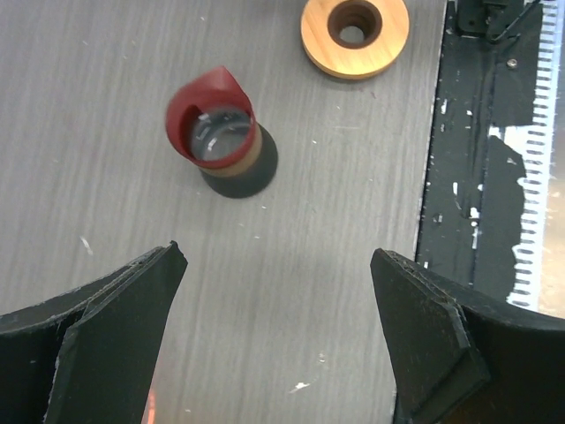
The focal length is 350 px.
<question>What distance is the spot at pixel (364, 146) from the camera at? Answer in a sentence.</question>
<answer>I'd estimate 39.6 centimeters.</answer>
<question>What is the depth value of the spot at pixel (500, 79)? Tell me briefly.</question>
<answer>Approximately 39.0 centimeters.</answer>
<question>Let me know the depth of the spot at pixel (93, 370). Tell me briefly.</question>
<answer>Approximately 8.2 centimeters.</answer>
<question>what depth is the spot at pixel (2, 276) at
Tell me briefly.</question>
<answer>40.9 centimeters or so.</answer>
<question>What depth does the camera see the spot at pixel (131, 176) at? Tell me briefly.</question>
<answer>Depth: 41.1 centimeters.</answer>
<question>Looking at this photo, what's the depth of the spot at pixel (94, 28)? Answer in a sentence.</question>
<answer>The depth is 43.7 centimeters.</answer>
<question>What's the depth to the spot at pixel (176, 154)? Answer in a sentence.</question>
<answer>The spot at pixel (176, 154) sits about 41.0 centimeters away.</answer>
